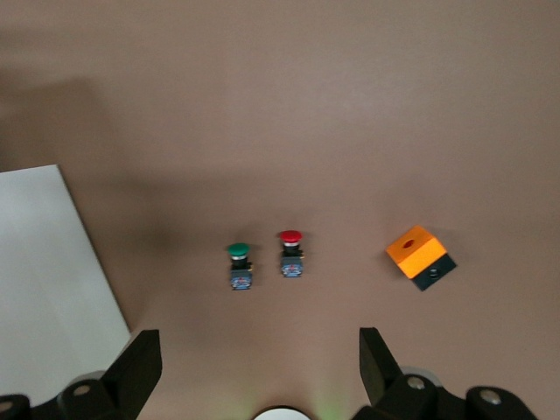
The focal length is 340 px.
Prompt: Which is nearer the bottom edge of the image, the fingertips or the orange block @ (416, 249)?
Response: The fingertips.

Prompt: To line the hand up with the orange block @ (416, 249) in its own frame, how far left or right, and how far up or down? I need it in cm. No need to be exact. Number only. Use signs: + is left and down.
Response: -23, 4

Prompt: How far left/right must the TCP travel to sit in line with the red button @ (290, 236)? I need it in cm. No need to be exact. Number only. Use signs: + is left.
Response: -3

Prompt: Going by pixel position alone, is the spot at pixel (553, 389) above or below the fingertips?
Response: Below.

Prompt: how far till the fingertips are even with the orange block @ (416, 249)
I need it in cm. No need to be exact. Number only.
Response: 37

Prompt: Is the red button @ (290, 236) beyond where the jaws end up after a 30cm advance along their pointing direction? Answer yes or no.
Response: Yes.

